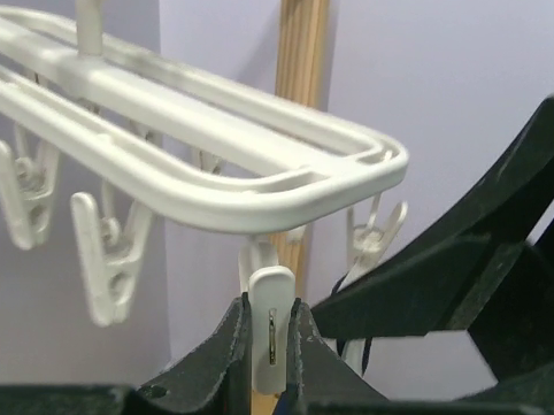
distance gripper fingertips→the white clip at (270,286) in cm? -> 2.0 centimeters.
